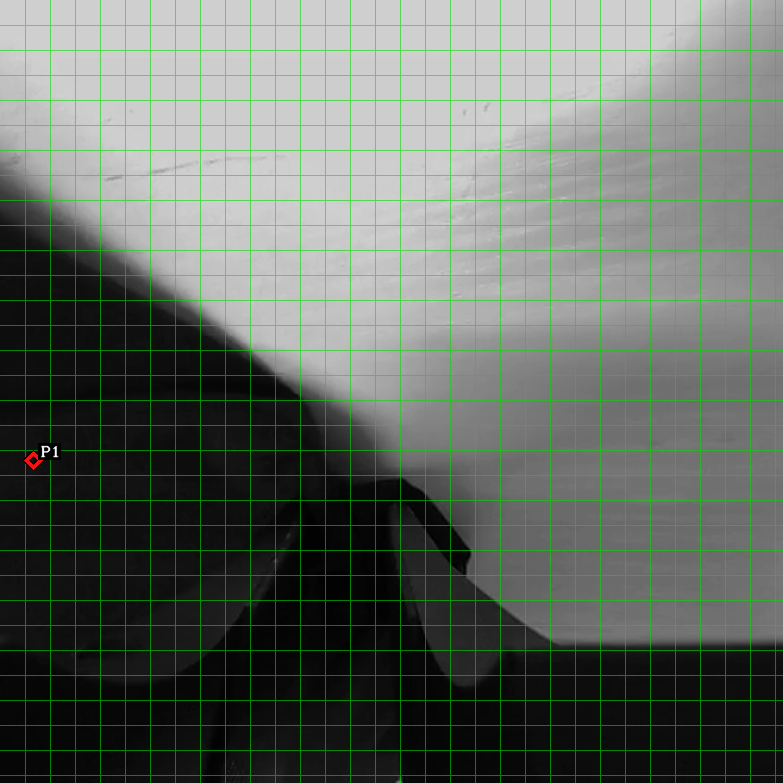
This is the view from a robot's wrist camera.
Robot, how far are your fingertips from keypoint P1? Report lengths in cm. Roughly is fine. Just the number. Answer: 7
